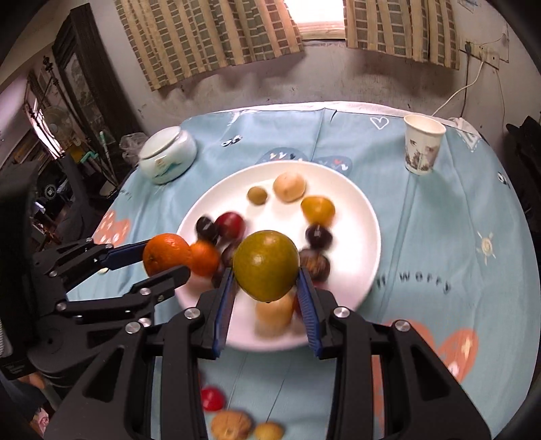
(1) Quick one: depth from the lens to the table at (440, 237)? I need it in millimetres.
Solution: 200 millimeters from the camera.
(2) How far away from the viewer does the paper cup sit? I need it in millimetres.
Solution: About 227 millimeters.
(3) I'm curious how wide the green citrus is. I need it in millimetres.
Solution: 39 millimeters wide.
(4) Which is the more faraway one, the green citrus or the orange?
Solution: The orange is more distant.
